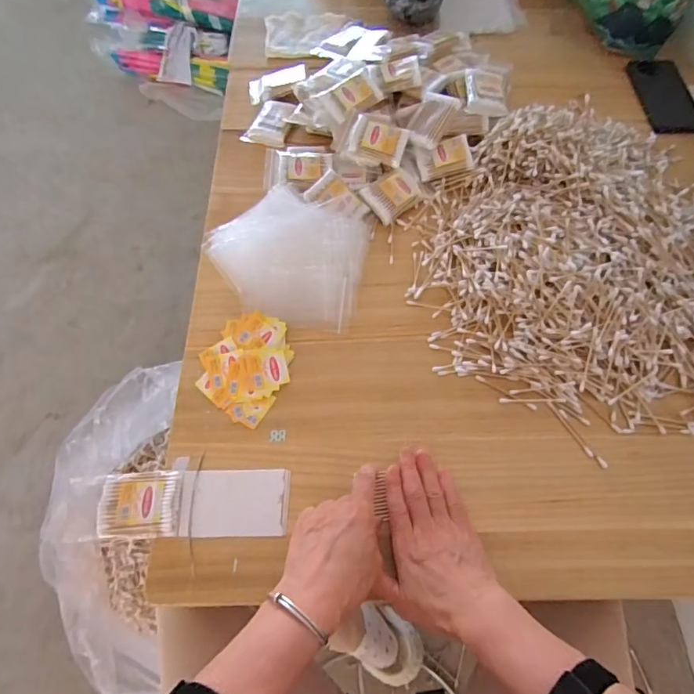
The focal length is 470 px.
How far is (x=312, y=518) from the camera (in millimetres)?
410

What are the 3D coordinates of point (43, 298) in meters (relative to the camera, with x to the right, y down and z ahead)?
(-0.818, -0.129, 1.295)

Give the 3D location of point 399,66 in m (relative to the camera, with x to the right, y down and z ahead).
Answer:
(0.073, -0.390, 0.653)

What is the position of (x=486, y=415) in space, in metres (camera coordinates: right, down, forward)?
(0.149, 0.073, 0.498)

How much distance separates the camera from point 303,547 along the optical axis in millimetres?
393

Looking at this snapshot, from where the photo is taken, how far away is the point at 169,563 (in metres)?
0.44

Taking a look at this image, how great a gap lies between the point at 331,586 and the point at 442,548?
4.29 inches

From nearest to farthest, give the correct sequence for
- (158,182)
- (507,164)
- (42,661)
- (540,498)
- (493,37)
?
(540,498) < (507,164) < (493,37) < (42,661) < (158,182)

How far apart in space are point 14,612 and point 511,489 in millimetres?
998

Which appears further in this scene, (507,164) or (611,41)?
(611,41)

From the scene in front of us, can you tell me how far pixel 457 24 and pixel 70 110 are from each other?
4.392 ft

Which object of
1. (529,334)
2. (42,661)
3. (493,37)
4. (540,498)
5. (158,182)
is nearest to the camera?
(540,498)

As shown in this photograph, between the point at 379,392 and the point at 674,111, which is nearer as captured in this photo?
the point at 379,392

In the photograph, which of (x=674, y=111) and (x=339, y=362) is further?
(x=674, y=111)

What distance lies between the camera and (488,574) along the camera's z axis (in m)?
0.39

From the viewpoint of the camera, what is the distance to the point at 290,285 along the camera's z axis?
55.1 centimetres

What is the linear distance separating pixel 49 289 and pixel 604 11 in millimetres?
1389

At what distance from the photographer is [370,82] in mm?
632

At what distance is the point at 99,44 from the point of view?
1.62 meters

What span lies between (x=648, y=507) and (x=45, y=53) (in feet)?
7.55

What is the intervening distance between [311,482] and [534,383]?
258 mm

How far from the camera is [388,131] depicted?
0.62 meters

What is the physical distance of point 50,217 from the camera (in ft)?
4.50
